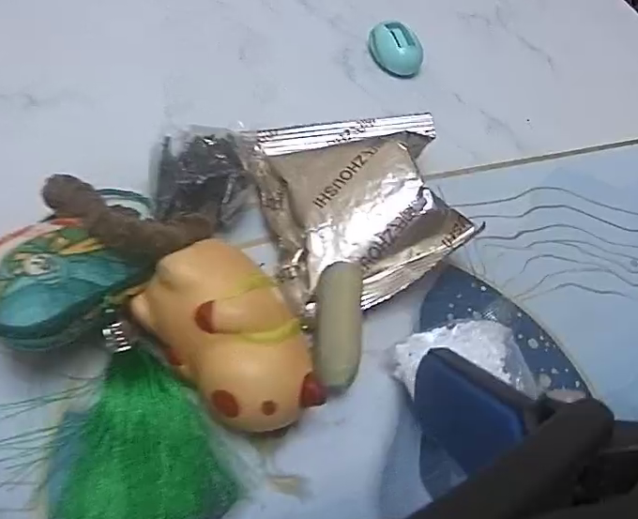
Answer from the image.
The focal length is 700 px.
What distance separates the spot at pixel (x=87, y=248) from the camera?
Answer: 9.6 in
Judging from the image, how far is the spot at pixel (x=205, y=7) from the spot at pixel (x=355, y=379)?
Answer: 10.1 in
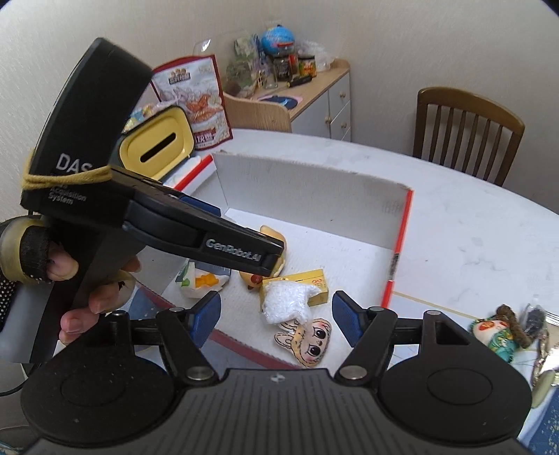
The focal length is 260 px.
What distance separates the spot at pixel (x=232, y=63) from the camera?
Answer: 27.2 in
Judging from the image, how far is the spot at pixel (x=310, y=116) from the spot at pixel (x=134, y=215)?
Answer: 27.1 in
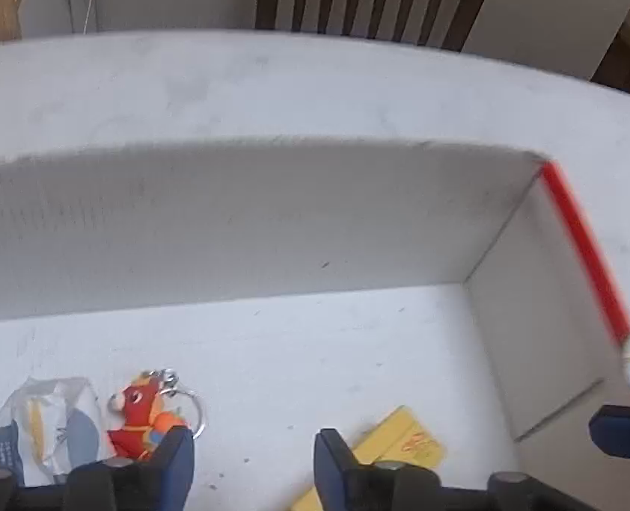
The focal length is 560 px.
What distance separates the spot at pixel (x=271, y=51) from the camera?
Answer: 17.0 in
Judging from the image, how far is the spot at pixel (x=237, y=392) from the spot at pixel (x=583, y=319)?
Answer: 6.4 in
